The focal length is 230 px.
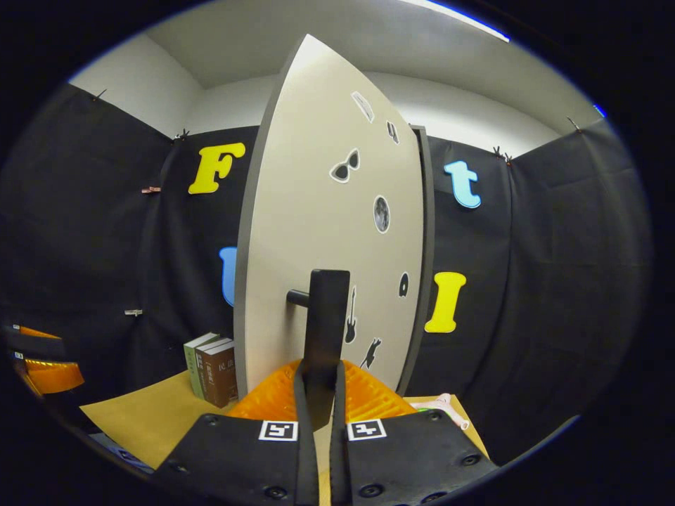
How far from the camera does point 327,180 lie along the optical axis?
18.3 centimetres

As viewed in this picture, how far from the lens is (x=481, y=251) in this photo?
2.974ft

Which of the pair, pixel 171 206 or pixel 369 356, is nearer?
pixel 369 356

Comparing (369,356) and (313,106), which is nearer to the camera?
(313,106)

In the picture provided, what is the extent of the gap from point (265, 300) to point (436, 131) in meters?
1.39

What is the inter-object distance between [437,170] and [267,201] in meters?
1.03

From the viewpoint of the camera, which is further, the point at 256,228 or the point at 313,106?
the point at 313,106

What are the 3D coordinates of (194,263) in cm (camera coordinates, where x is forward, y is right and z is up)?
(92.1, -68.2, -5.7)

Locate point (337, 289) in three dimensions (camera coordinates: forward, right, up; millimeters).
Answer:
(133, 0, -24)

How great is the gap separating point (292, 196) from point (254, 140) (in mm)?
1069

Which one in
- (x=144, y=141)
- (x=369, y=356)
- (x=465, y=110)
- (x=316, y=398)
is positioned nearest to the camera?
(x=316, y=398)

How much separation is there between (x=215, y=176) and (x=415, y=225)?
3.319ft

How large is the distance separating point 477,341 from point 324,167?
46.44 inches

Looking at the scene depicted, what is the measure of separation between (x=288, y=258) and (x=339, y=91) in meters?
0.23

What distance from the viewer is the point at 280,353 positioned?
0.468ft

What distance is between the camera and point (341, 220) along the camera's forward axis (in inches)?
7.81

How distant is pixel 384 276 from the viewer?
0.902ft

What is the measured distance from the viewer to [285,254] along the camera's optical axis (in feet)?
0.50

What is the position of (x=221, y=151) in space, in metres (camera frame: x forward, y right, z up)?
(0.956, -0.590, 0.613)

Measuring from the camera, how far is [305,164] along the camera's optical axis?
6.53 inches

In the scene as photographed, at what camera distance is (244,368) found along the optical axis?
0.12 meters

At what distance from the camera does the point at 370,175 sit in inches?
9.51

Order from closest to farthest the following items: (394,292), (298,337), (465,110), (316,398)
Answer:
(316,398) → (298,337) → (394,292) → (465,110)
